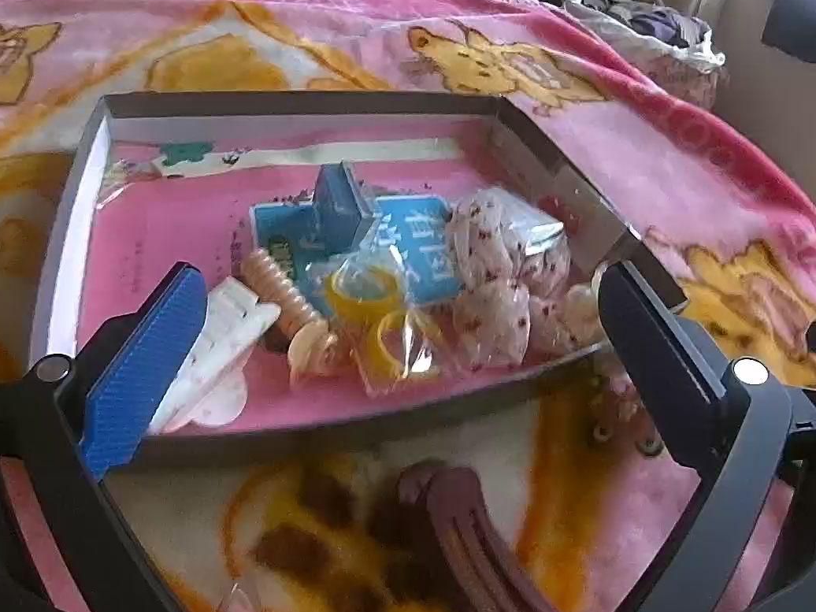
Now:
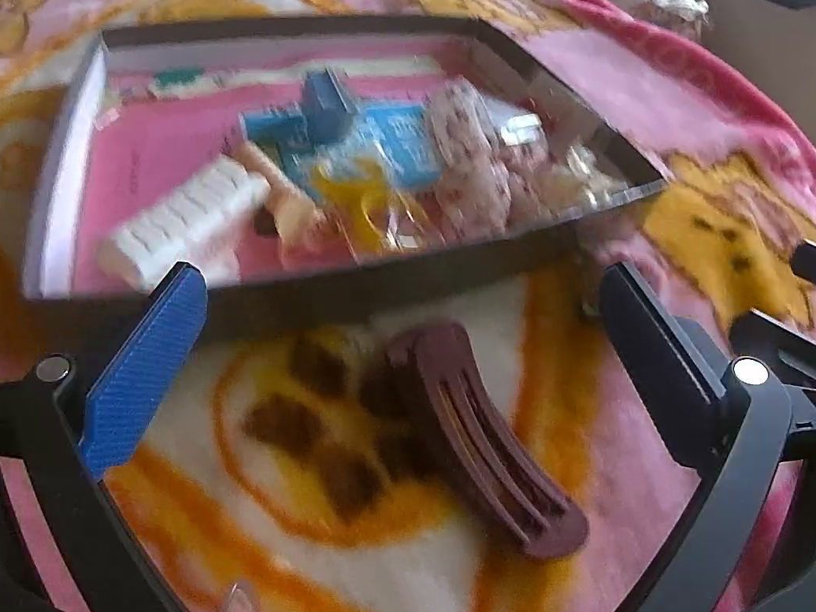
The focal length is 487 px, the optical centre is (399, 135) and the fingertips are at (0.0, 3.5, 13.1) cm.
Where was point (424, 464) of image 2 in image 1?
[428, 587]
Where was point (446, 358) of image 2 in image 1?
[457, 500]
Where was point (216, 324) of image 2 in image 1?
[227, 450]
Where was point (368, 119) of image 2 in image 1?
[384, 218]
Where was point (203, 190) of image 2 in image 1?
[210, 317]
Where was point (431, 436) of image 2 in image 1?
[436, 564]
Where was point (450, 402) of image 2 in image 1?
[457, 537]
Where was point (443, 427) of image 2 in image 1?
[448, 559]
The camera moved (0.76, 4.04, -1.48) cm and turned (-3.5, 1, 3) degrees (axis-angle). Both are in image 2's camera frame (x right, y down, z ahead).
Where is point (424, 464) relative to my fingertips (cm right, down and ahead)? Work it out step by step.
Same point in image 1: (428, 587)
Lens distortion: too large to triangulate
Estimated depth ≈ 14.3 cm
Right of the camera ≈ 0.9 cm
Down from the camera ≈ 11.6 cm
From the fingertips = (right, down, depth) - fingertips = (0.9, 11.6, 14.3) - (0.0, 3.5, 13.1) = (0.9, 8.1, 1.2) cm
Between the fingers? no
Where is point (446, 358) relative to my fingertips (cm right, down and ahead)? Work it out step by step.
Same point in image 1: (457, 500)
Lens distortion: too large to triangulate
Estimated depth ≈ 15.6 cm
Right of the camera ≈ 1.7 cm
Down from the camera ≈ 7.8 cm
From the fingertips = (right, down, depth) - fingertips = (1.7, 7.8, 15.6) - (0.0, 3.5, 13.1) = (1.7, 4.3, 2.5) cm
Between the fingers? no
